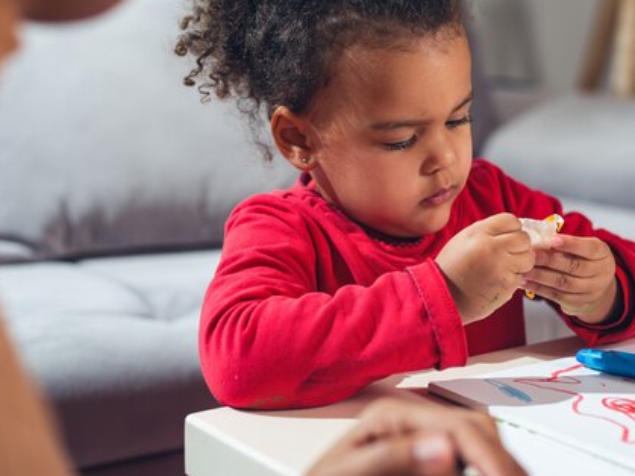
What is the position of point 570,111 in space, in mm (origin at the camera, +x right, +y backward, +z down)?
(492, -2340, -246)

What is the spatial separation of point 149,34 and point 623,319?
1231 mm

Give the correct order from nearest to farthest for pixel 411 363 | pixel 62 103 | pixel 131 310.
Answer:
1. pixel 411 363
2. pixel 131 310
3. pixel 62 103

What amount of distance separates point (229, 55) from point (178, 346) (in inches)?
19.0

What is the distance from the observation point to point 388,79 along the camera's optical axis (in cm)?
97

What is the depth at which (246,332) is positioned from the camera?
86 centimetres

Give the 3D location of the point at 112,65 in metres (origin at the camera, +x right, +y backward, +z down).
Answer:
(-0.33, -1.96, -0.28)

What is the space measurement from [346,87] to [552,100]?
1.52 meters

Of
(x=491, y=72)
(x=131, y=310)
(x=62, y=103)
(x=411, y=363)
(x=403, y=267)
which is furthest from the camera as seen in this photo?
(x=491, y=72)

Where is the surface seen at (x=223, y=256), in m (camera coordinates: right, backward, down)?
(-0.07, -0.97, 0.02)

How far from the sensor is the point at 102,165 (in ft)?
6.16

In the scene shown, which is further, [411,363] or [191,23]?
[191,23]

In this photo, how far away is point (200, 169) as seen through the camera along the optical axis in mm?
1941

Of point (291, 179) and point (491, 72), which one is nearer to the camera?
point (291, 179)

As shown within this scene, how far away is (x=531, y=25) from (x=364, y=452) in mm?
3153

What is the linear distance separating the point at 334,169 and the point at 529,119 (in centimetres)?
141

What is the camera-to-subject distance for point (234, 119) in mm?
1910

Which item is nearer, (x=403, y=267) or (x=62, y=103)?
(x=403, y=267)

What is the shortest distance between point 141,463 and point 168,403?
83 mm

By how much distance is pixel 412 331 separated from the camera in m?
0.84

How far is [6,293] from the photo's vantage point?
1592 millimetres

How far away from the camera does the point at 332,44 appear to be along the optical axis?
99 centimetres

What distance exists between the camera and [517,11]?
3.47 metres
